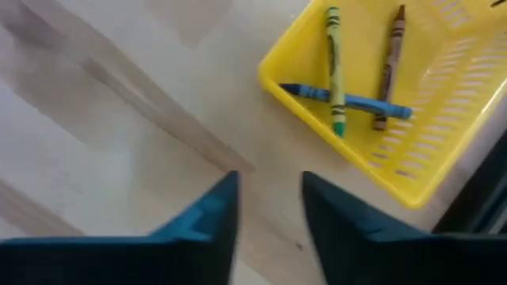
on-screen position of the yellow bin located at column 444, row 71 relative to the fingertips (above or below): above
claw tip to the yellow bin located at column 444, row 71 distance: 16.0 cm
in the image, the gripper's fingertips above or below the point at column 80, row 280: above
